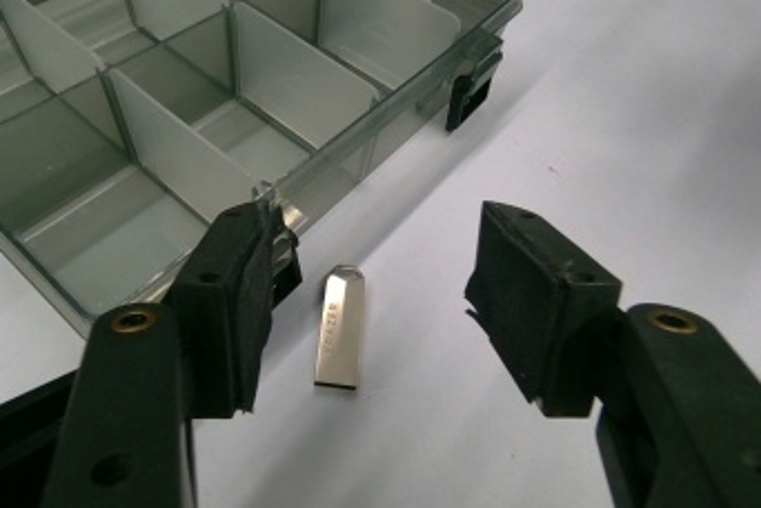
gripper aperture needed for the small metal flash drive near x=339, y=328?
around 1.3cm

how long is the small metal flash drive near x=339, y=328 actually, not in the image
around 3.9cm

